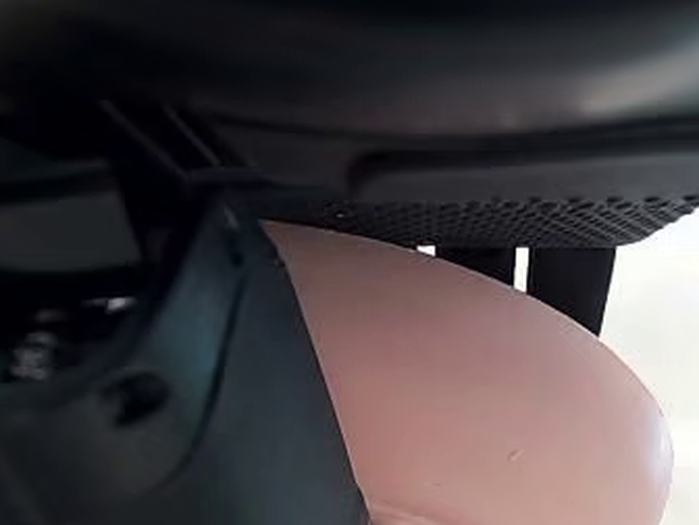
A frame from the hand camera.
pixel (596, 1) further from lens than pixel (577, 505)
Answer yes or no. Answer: no
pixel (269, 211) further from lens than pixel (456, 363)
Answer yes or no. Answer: no
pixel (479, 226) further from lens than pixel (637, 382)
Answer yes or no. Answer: no
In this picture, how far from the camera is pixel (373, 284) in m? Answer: 0.093 m
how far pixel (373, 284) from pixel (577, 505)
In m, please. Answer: 0.052 m
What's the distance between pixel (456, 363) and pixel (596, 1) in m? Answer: 0.057 m
